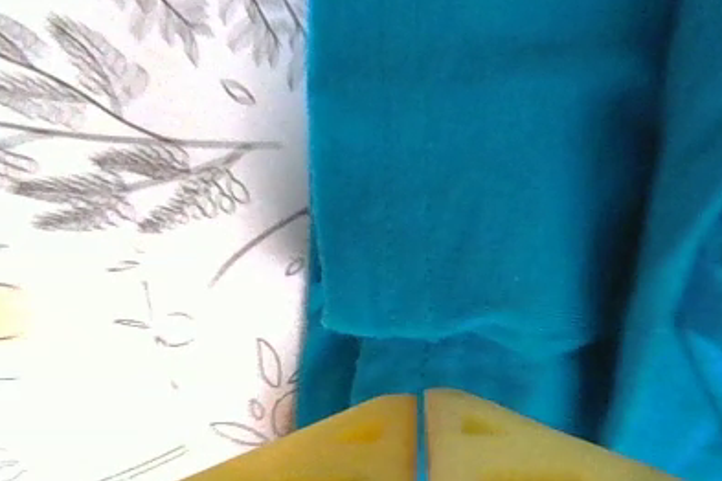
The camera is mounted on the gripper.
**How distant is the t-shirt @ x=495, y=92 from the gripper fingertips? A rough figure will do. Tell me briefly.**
Roughly 58 mm.

